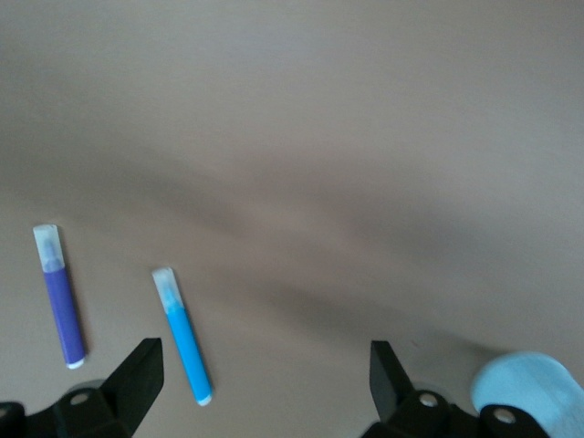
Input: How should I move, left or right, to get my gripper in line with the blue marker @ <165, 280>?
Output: left
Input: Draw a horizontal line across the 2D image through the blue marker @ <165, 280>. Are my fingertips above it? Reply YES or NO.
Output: NO
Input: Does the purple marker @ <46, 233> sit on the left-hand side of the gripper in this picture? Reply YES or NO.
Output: YES
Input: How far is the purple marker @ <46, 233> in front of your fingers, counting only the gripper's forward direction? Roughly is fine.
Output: approx. 11 cm
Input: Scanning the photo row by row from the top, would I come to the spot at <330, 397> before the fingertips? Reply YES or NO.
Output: NO
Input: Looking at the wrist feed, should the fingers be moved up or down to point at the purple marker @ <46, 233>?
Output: up
